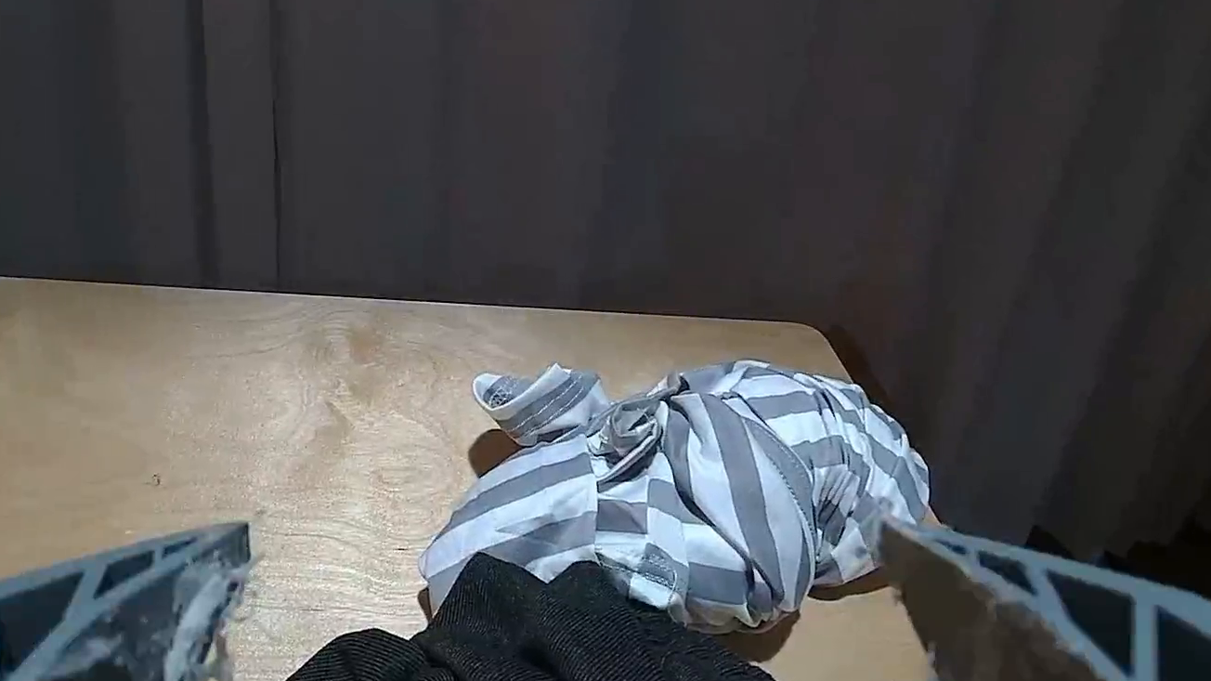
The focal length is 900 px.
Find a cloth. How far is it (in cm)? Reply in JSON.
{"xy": [728, 488], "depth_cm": 37.8}
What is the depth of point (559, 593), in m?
0.302
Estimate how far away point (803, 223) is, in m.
1.235
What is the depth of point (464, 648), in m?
0.280
